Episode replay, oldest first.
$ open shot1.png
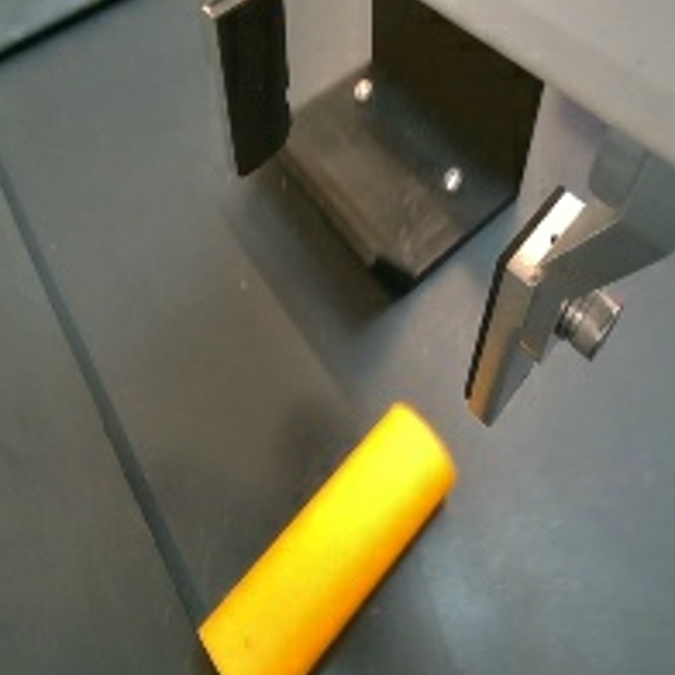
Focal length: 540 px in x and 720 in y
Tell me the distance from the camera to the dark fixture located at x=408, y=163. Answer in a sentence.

The distance between the lens and the dark fixture located at x=408, y=163 is 0.299 metres.

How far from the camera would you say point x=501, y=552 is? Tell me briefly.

The photo places point x=501, y=552 at a depth of 0.209 metres.

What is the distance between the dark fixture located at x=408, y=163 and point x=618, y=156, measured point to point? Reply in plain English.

Straight-line distance, the dark fixture located at x=408, y=163 to point x=618, y=156: 0.216 metres.

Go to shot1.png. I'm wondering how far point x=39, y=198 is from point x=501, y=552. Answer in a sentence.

Taking depth into account, point x=501, y=552 and point x=39, y=198 are 0.286 metres apart.

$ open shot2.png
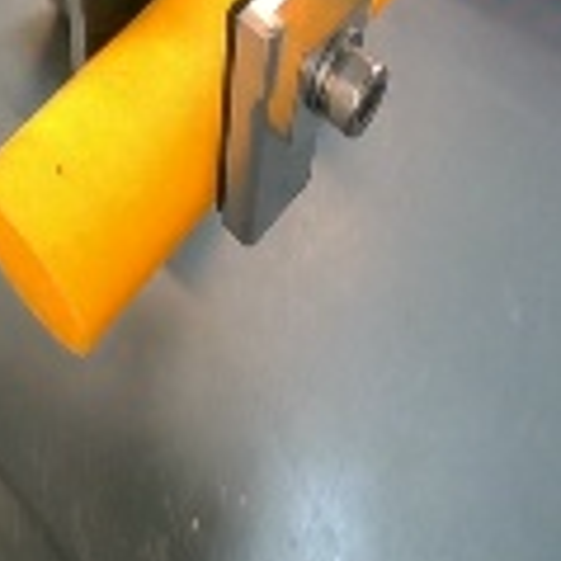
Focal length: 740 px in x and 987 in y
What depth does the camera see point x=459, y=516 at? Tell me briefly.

Point x=459, y=516 appears at a camera distance of 0.260 metres.

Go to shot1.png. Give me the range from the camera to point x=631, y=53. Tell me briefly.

The photo places point x=631, y=53 at a depth of 0.062 metres.

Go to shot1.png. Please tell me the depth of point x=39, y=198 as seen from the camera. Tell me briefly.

From the lens, point x=39, y=198 is about 0.311 metres away.

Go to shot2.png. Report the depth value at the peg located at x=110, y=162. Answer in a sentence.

From the lens, the peg located at x=110, y=162 is about 0.129 metres away.

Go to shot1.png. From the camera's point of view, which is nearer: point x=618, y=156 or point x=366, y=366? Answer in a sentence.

Looking at point x=618, y=156 and point x=366, y=366, the camera sits closer to point x=618, y=156.

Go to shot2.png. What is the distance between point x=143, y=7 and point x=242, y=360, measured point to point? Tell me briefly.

From point x=143, y=7 to point x=242, y=360 it is 0.138 metres.

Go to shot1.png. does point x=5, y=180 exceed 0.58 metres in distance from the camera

no

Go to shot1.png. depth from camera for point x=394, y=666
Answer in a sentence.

Seen from the camera, point x=394, y=666 lies at a depth of 0.192 metres.

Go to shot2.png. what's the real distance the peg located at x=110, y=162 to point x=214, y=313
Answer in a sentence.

The estimated distance from point x=214, y=313 to the peg located at x=110, y=162 is 0.158 metres.

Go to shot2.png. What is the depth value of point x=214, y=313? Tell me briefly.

Along the camera's viewing axis, point x=214, y=313 is 0.285 metres out.

